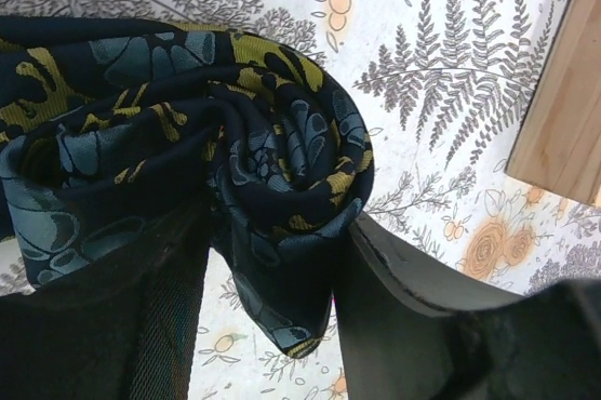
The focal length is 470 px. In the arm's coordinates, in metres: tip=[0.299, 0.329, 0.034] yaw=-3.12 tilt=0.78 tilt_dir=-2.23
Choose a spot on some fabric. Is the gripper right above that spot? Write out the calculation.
Fabric: pixel (36, 129)
Spot straight below the gripper: (228, 177)
Offset right in the picture ≈ -0.062 m
Offset up in the picture ≈ 0.032 m
Picture right, in the arm's axes = (cos(yaw), sin(yaw)) = (cos(-3.12), sin(-3.12)) = (-1.000, -0.022)
Picture up, in the arm's axes = (-sin(yaw), cos(yaw)) = (0.022, -1.000)
Move = offset right × picture right + offset up × picture up = -0.062 × (-1.000, -0.022) + 0.032 × (0.022, -1.000) = (0.063, -0.031) m
Goal = tip + move = (0.299, 0.329) + (0.063, -0.031) = (0.362, 0.298) m
Length of the move = √(0.063² + (-0.031)²) = 0.070 m
Lined up (within 0.02 m)? 0.070 ≥ 0.02, so no
